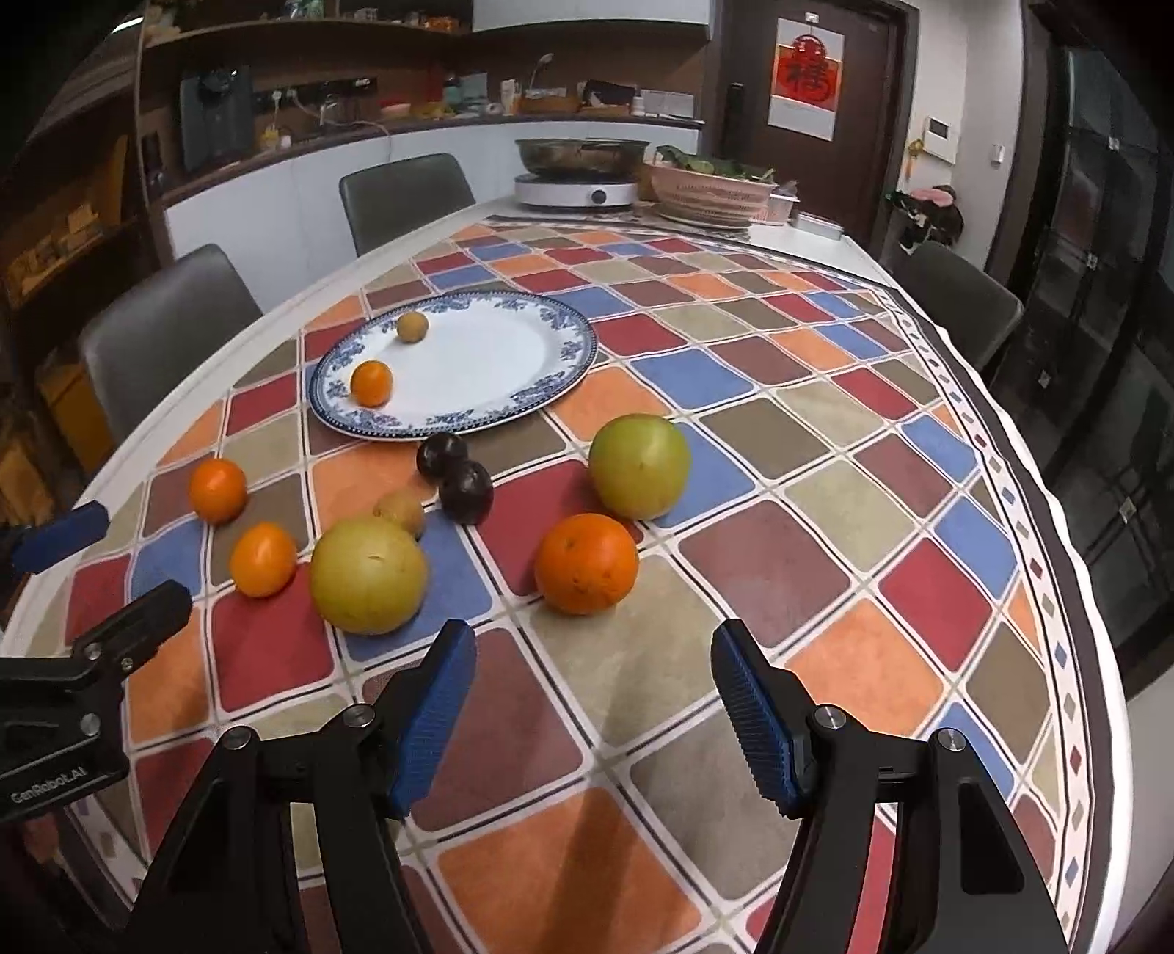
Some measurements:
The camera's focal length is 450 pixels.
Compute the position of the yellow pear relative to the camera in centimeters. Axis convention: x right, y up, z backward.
(-8.2, -2.5, -14.8)
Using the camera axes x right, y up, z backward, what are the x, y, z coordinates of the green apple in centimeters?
(1.9, 1.6, -19.4)
